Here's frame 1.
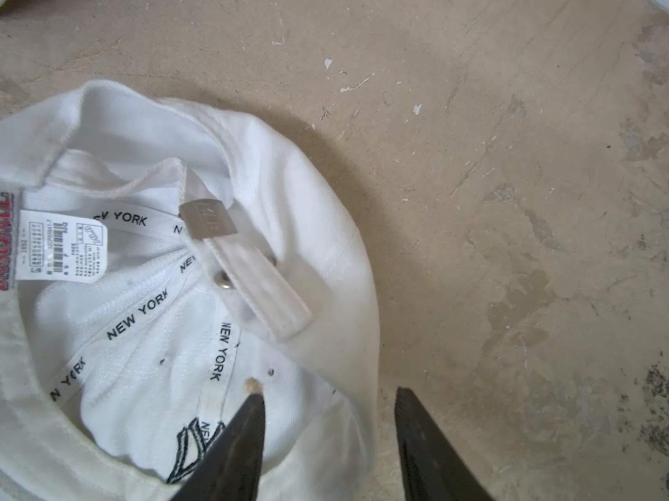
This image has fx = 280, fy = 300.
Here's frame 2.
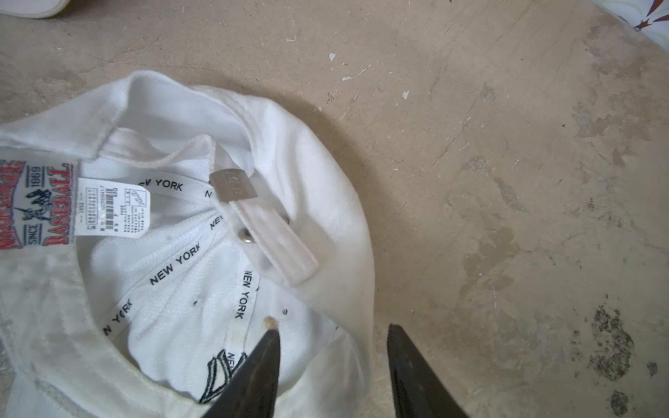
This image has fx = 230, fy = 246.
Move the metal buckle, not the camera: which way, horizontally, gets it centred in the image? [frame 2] right
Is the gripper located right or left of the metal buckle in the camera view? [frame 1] right
